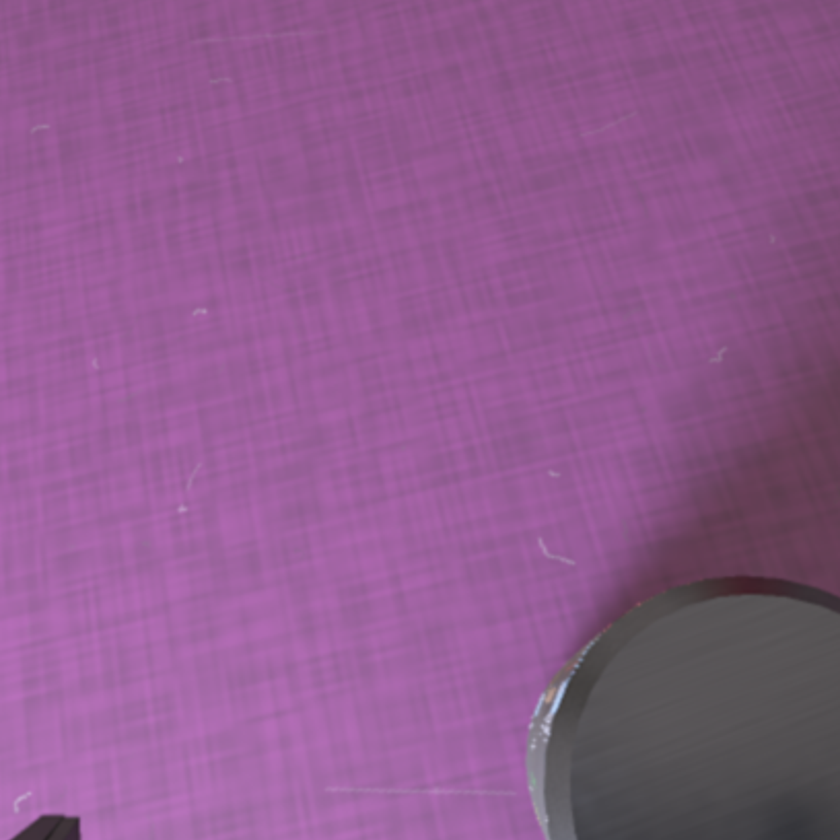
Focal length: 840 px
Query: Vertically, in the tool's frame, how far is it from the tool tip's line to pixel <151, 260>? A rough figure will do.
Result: up: 9 cm
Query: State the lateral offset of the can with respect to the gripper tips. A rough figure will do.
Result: right: 5 cm
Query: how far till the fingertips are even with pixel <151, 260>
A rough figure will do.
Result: 21 cm
